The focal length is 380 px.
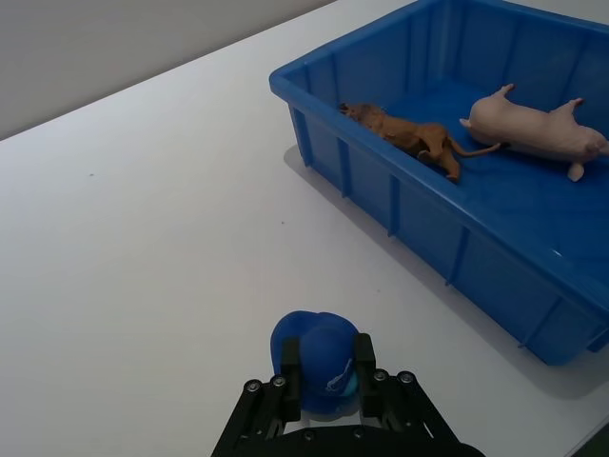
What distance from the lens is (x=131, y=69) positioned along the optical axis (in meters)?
0.428

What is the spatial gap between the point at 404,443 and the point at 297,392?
47mm

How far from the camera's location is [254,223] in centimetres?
26.2

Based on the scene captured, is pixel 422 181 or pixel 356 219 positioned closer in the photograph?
pixel 422 181

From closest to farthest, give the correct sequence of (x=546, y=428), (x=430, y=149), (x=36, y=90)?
1. (x=546, y=428)
2. (x=430, y=149)
3. (x=36, y=90)

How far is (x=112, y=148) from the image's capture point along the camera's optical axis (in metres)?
0.348

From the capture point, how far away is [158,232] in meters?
0.270

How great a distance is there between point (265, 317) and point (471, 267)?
0.113 m

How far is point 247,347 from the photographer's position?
0.204 metres

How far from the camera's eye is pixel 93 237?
27.6cm

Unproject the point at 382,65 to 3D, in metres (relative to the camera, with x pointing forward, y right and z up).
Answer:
(0.289, 0.059, 0.122)

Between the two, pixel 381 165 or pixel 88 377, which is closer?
pixel 381 165

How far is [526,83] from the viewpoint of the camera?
273 mm

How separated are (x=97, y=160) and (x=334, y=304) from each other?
26.1cm

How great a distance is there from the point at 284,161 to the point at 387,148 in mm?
134

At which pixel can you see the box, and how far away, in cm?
(428, 228), 19.2 cm

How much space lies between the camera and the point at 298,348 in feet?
0.541

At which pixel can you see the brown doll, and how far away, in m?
(409,133), 0.253 m

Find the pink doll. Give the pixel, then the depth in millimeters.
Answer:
(533, 123), 240 millimeters

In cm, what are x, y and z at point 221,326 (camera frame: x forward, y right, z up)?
(21.5, -4.9, -5.9)
